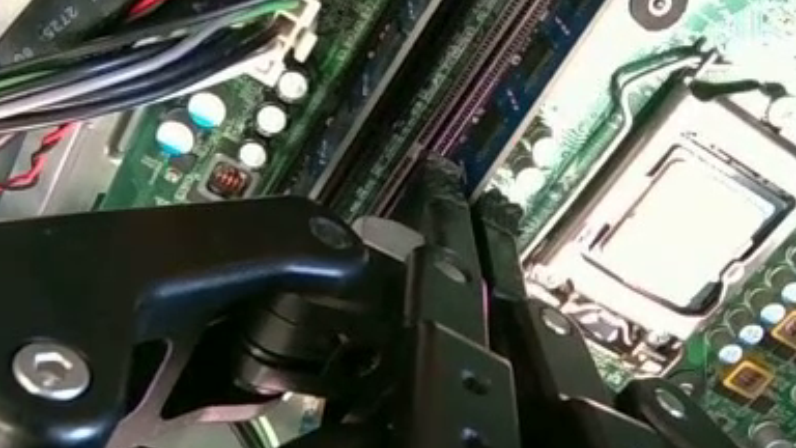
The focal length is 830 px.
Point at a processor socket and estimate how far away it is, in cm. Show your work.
Location: (693, 204)
Edges: (605, 310), (760, 123)
Size in the image = √((760 - 605)² + (310 - 123)²) = 243 px
Physical size ≈ 5.5 cm
Distance from the camera = focal length × physical size / size in the image = 830 × 5.5 / 243 = 18.8 cm
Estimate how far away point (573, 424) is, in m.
0.100
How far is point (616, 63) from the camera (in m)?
0.172
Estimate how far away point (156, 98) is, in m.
0.123
